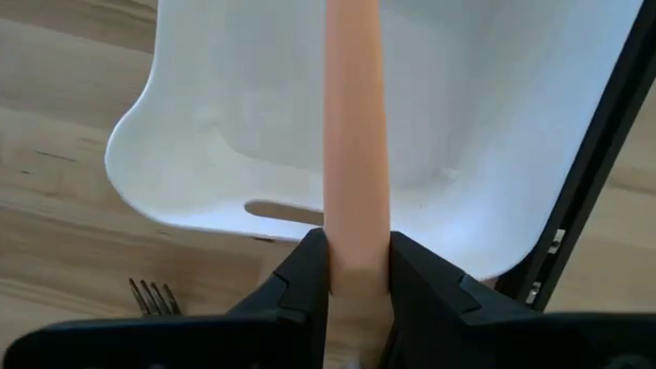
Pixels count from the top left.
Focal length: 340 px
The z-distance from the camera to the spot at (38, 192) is 187 millimeters.
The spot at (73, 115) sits 175 millimeters from the camera.
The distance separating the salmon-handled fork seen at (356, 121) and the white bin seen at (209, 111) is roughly 100 millimeters.
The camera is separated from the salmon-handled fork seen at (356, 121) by 92 millimeters.
